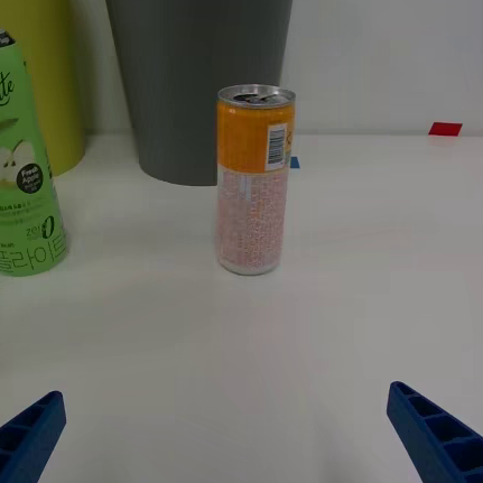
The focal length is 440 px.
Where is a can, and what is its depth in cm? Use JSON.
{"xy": [253, 132], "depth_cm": 27.8}
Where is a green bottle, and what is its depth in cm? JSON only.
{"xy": [5, 175], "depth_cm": 29.5}
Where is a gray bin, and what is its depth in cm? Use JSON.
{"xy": [180, 18], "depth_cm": 37.5}
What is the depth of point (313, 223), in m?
0.42
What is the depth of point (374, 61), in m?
0.57
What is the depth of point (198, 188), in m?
0.48
